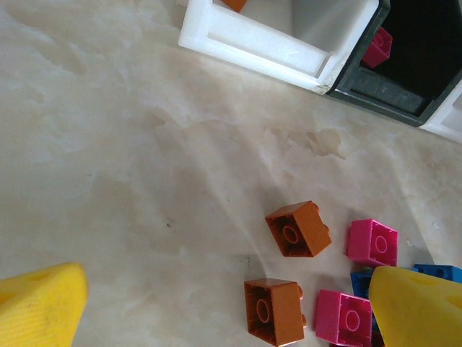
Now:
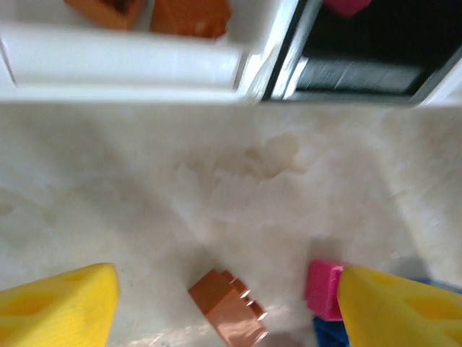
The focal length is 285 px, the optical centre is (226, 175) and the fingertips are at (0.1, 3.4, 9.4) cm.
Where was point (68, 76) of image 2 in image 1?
[233, 41]
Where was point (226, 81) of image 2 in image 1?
[313, 70]
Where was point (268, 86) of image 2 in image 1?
[336, 81]
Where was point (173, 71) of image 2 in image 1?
[286, 57]
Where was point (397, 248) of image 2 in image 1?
[410, 237]
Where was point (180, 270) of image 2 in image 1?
[262, 201]
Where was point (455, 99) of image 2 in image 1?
[446, 128]
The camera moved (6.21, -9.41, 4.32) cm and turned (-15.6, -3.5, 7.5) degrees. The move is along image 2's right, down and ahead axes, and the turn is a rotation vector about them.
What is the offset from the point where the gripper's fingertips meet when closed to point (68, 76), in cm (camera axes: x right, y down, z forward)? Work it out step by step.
In image 1: (233, 41)
Lens distortion: small
Without the rotation = (233, 41) rotated by (15.6, 3.5, -7.5) degrees = (227, -72)
Shift in x = 227 - 68 = 159 px
Pixels from centre = 227 - 226 = 1 px
Depth = (focal length * move right - pixels from centre * move ahead) / shift = (285 * 6.21 - 1 * 4.32) / 159 = (1769.85 - 4.32) / 159 = 1765.53 / 159 = 11.1 cm
Right of the camera = (x - centre x) * depth / focal length = (68 - 226) * 11.1 / 285 = -6.2 cm
Down from the camera = (y - centre y) * depth / focal length = (76 - 175) * 11.1 / 285 = -3.9 cm
From the fingertips = (right, down, depth) - fingertips = (-6.2, -3.9, 11.1) - (0.1, 3.4, 9.4) = (-6.3, -7.3, 1.7) cm
Would closing now pinch that exact spot? no
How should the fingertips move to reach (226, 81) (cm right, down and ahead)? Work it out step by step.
In image 1: (313, 70)
Lens distortion: small
Without the rotation = (313, 70) rotated by (15.6, 3.5, -7.5) degrees = (326, -49)
Shift in y = -49 - 81 = -130 px
Pixels from centre = -49 - 175 = -224 px
Depth = (focal length * move down - pixels from centre * move ahead) / shift = (285 * (-9.41) - (-224) * 4.32) / (-130) = (-2681.85 - (-967.68)) / (-130) = -1714.17 / (-130) = 13.2 cm
Right of the camera = (x - centre x) * depth / focal length = (226 - 226) * 13.2 / 285 = 0.0 cm
Down from the camera = (y - centre y) * depth / focal length = (81 - 175) * 13.2 / 285 = -4.4 cm
From the fingertips = (right, down, depth) - fingertips = (0.0, -4.4, 13.2) - (0.1, 3.4, 9.4) = (-0.1, -7.8, 3.8) cm
Would closing now pinch that exact spot? no
